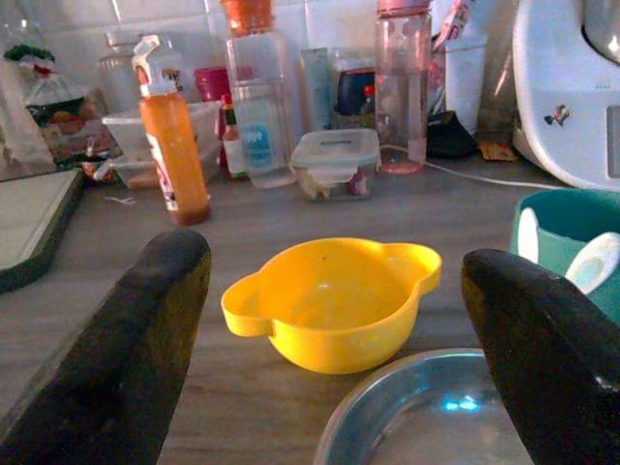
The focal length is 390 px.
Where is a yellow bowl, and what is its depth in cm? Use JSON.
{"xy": [332, 302], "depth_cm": 28.1}
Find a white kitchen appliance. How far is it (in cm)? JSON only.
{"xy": [567, 84], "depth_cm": 43.0}
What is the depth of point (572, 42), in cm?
44.5
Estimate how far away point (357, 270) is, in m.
0.28
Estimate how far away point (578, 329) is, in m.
0.06
